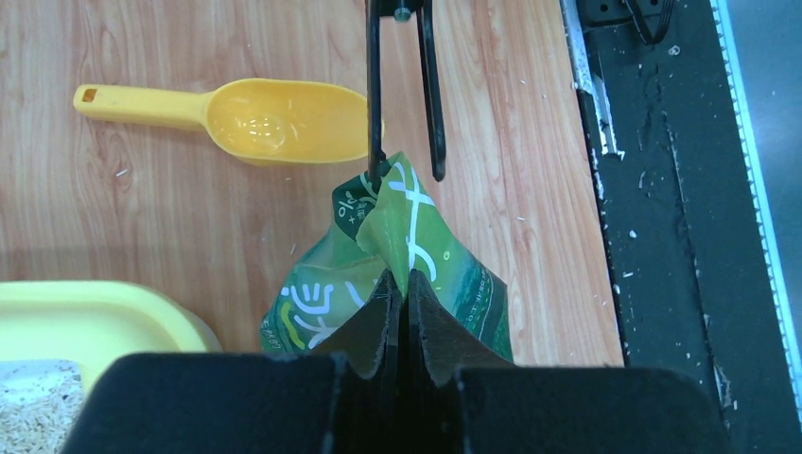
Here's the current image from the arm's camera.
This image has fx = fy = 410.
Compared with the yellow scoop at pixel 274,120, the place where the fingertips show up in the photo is lower.
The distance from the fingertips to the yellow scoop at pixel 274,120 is 0.20 m.
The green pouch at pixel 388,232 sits 0.02 m from the gripper's fingertips.
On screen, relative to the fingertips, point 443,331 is lower.
